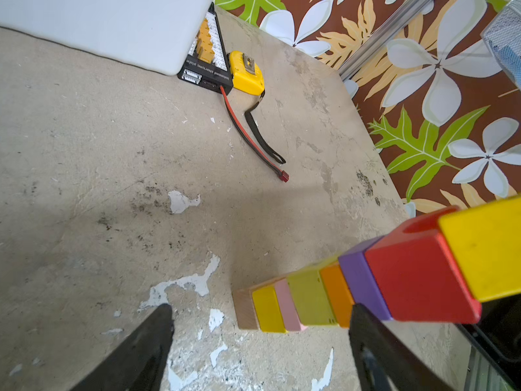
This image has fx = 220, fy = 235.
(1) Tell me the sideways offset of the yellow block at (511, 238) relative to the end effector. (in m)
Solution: Best guess: 0.091m right.
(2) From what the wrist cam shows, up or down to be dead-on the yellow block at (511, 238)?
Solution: Shift up.
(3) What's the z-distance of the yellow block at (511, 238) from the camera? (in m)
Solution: Somewhere near 0.079m.
